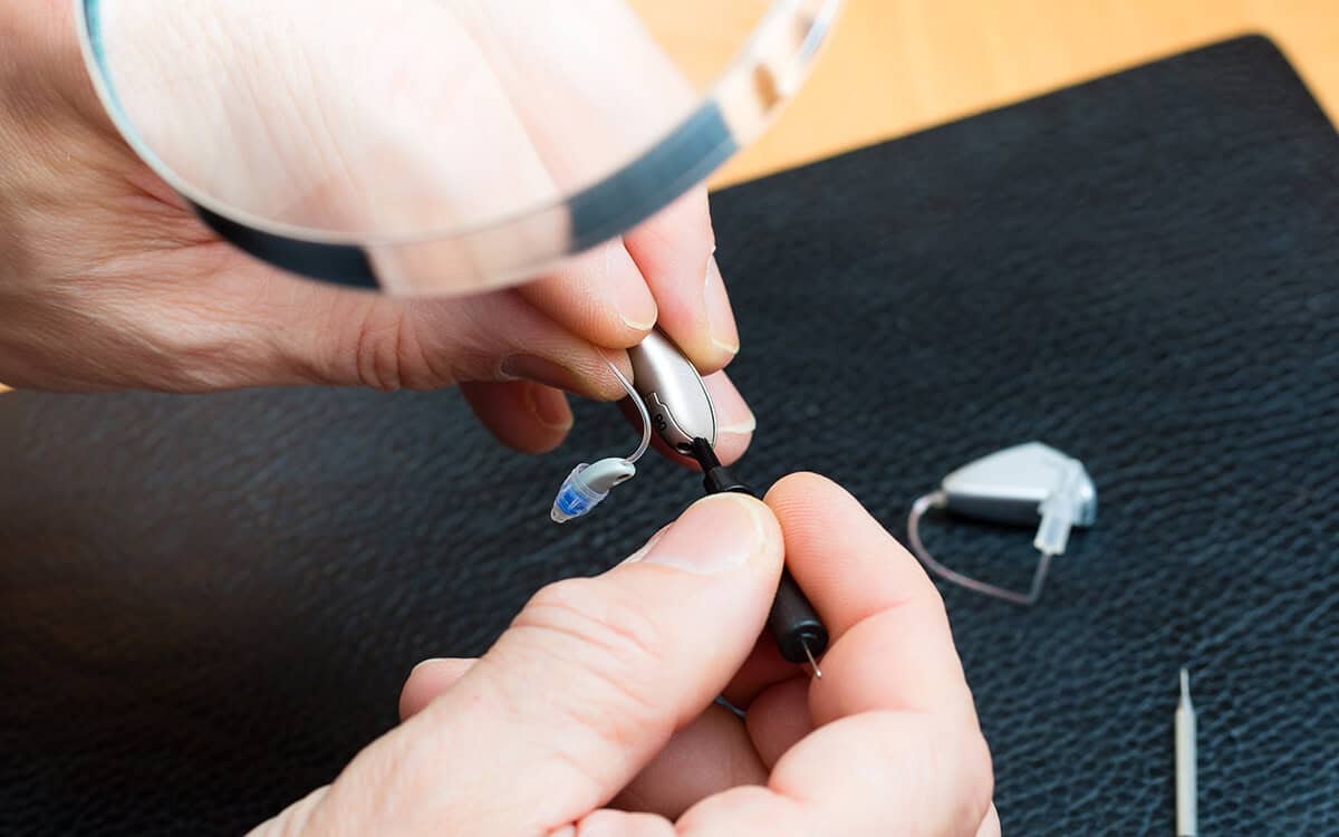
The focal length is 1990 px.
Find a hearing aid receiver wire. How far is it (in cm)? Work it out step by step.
Position in the image: (601, 470)
Endpoints: (562, 522), (643, 401)
Span in pixels = √((643 - 562)² + (522 - 401)²) = 146 px
Real span ≈ 2.2 cm
Distance = focal length · real span / span in pixels = 1990 · 2.2 / 146 = 30.0 cm
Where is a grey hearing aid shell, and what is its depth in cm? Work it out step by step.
Position in the image: (1013, 487)
Endpoints: (940, 488), (1091, 483)
Span in pixels = √((1091 - 940)² + (488 - 483)²) = 151 px
Real span ≈ 2.6 cm
Distance = focal length · real span / span in pixels = 1990 · 2.6 / 151 = 34.3 cm
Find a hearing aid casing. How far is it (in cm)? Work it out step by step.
Position in the image: (672, 393)
Endpoints: (644, 339), (710, 443)
Span in pixels = √((710 - 644)² + (443 - 339)²) = 123 px
Real span ≈ 1.9 cm
Distance = focal length · real span / span in pixels = 1990 · 1.9 / 123 = 30.7 cm
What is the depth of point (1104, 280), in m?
0.375
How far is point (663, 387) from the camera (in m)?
0.308
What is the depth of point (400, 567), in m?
0.350
